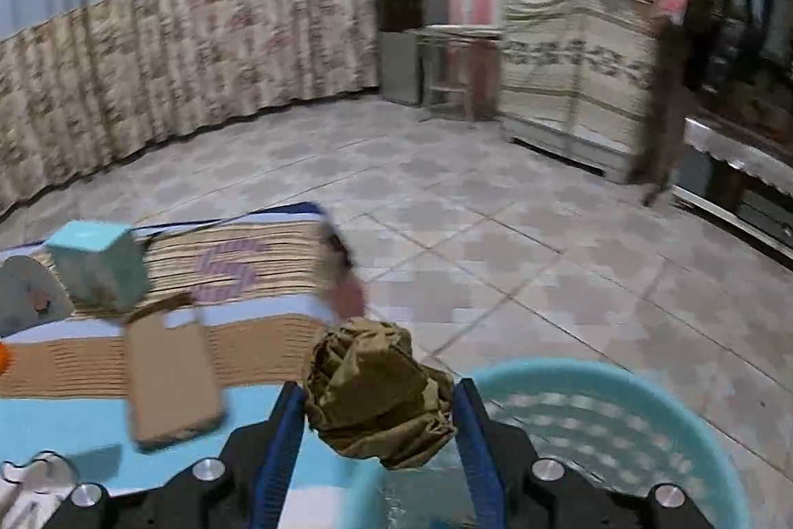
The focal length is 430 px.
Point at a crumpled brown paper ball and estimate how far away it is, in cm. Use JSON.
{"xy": [378, 395], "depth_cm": 11.1}
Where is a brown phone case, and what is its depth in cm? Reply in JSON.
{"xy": [171, 385], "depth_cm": 27.7}
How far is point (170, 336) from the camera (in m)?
0.32
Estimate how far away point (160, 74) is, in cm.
198.5
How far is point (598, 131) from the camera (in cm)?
162.9
